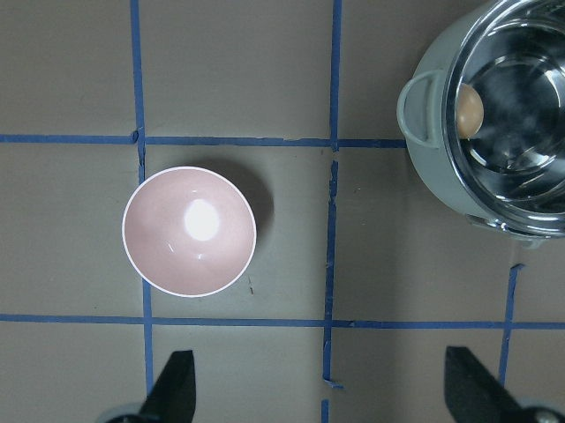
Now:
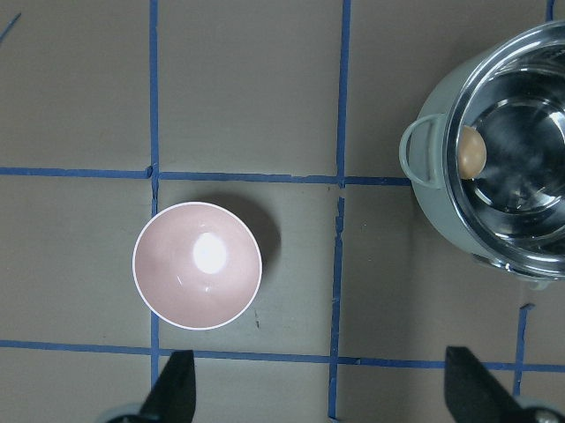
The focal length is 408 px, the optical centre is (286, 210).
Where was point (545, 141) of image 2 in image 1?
[540, 100]
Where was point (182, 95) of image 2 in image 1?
[167, 55]
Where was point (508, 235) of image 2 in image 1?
[504, 196]
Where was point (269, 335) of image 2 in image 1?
[264, 301]
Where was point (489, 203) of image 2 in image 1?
[484, 163]
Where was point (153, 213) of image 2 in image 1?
[140, 180]
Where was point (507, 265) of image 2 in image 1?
[503, 225]
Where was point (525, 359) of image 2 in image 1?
[514, 318]
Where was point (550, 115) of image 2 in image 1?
[545, 73]
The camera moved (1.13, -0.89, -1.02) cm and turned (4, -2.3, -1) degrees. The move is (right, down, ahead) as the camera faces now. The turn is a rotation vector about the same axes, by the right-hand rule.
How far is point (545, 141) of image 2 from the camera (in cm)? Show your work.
In image 1: (540, 100)
Lens distortion: small
Corrected for the turn = (540, 100) rotated by (-4, 2.3, 1) degrees = (561, 132)
Parallax in x = 561 - 545 = 16 px
Pixels from centre = 561 - 286 = 275 px
Depth = (focal length * move right - pixels from centre * move ahead) / parallax = (408 * 1.13 - 275 * (-1.02)) / 16 = (461.04 - (-280.5)) / 16 = 741.54 / 16 = 46.3 cm
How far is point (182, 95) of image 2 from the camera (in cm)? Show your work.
In image 1: (167, 55)
Lens distortion: small
Corrected for the turn = (167, 55) rotated by (-4, 2.3, 1) degrees = (190, 86)
Parallax in y = 86 - 95 = -9 px, too small to triangulate
Depth: about 51.7 cm
